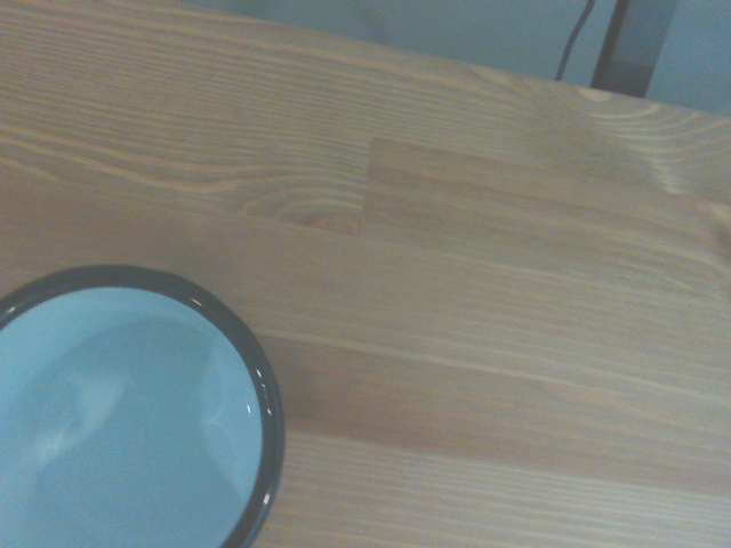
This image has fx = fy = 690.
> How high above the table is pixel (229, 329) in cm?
7.8 centimeters
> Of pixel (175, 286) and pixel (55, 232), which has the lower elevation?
Pixel (55, 232)
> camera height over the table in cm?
26.7 centimeters
